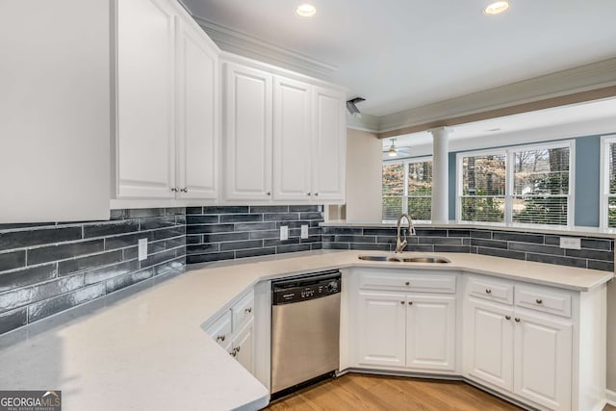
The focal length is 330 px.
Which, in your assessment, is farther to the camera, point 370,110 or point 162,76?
point 370,110

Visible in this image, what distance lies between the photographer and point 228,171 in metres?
2.17

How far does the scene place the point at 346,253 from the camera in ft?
9.54

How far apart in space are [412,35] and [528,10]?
0.80 metres

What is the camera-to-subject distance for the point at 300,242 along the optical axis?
3.01 m

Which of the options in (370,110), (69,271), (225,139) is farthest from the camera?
(370,110)

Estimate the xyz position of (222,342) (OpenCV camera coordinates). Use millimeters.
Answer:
(-396, 635, 1514)

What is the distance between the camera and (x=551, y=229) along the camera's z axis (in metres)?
2.45

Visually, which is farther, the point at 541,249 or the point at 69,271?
the point at 541,249

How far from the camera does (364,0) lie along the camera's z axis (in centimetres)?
220

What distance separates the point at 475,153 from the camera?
23.3 ft

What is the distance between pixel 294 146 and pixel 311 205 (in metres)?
0.67

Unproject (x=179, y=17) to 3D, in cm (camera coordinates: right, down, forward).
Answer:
(-64, -94, 163)

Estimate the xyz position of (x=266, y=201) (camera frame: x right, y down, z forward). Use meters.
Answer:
(-0.31, -0.03, 2.40)

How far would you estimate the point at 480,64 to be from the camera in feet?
10.7

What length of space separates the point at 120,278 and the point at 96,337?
573mm

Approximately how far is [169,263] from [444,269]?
193 cm

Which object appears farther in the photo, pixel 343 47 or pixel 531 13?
pixel 343 47

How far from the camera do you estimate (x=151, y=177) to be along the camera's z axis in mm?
1403

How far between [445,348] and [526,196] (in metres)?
5.31

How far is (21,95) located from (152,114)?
963 mm

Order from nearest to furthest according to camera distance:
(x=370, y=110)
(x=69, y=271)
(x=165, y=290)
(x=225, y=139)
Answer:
(x=69, y=271), (x=165, y=290), (x=225, y=139), (x=370, y=110)

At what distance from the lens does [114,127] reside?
116 centimetres
